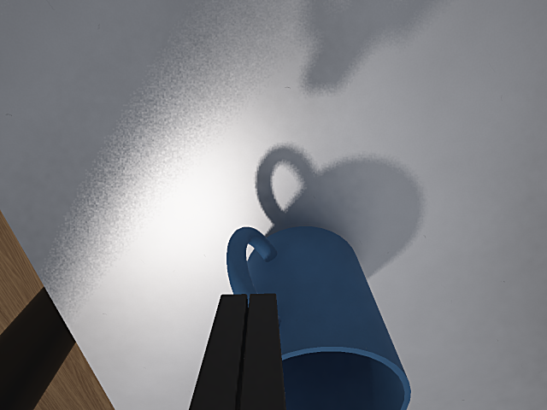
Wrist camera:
camera depth of the spot at (300, 295): 0.16 metres
the spot at (284, 90) vs the spot at (112, 366) nearer: The spot at (284, 90)
point-to-point distance the mug at (321, 319)–the spot at (284, 90): 0.12 metres
the mug at (321, 319) depth: 0.14 metres
the spot at (215, 51) depth: 0.16 metres
dist the spot at (112, 366) to the spot at (418, 65): 0.33 metres
camera-to-spot at (489, 262) distance: 0.23 metres
